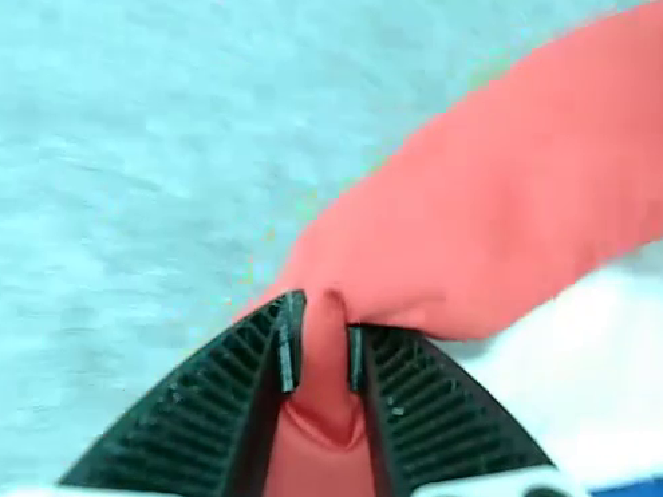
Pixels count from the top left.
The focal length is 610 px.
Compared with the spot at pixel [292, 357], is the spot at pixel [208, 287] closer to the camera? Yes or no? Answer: no
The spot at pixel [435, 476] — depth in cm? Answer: 8.4 centimeters
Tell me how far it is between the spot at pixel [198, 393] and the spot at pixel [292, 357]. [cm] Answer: 2.7 centimeters
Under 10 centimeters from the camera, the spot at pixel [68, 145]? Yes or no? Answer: no
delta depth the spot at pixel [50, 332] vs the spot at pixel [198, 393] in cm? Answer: 13.9 centimeters
